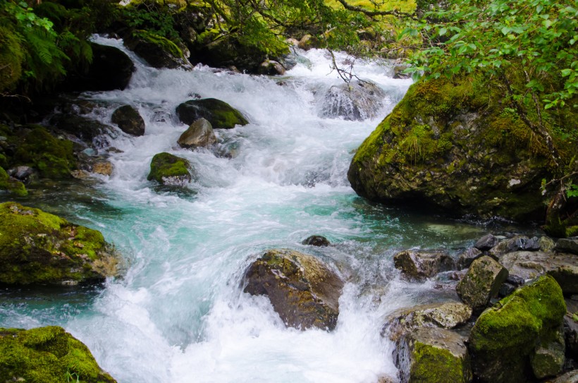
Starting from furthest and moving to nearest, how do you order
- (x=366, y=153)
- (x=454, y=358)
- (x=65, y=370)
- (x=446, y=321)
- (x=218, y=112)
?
(x=218, y=112) > (x=366, y=153) > (x=446, y=321) > (x=454, y=358) > (x=65, y=370)

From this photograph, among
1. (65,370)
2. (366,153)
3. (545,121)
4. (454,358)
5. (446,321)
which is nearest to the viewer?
(65,370)

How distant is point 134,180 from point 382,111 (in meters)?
11.1

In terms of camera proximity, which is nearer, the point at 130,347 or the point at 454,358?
the point at 454,358

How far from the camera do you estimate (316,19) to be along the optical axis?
28.7ft

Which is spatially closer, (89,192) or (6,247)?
(6,247)

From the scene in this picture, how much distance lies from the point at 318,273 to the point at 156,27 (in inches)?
663

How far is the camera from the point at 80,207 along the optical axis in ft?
25.7

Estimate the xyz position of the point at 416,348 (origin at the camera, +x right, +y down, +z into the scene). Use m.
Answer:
(1.30, 1.60, 3.89)

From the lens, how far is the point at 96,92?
14.4 m

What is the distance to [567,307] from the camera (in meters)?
4.42

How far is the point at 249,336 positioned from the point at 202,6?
15.3 m

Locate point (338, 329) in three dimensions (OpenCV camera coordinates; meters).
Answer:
(0.65, 1.80, 5.00)

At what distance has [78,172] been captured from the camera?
987cm

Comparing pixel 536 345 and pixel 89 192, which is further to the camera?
pixel 89 192

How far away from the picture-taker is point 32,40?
23.4ft

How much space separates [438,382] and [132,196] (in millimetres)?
7829

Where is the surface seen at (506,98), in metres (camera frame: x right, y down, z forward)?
(3.11, -1.33, 5.46)

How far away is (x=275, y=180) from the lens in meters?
11.0

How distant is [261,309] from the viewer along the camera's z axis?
5.24m

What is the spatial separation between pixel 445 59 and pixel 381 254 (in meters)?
3.18

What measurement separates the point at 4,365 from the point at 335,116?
1518 cm

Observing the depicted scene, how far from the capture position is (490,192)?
7.27m
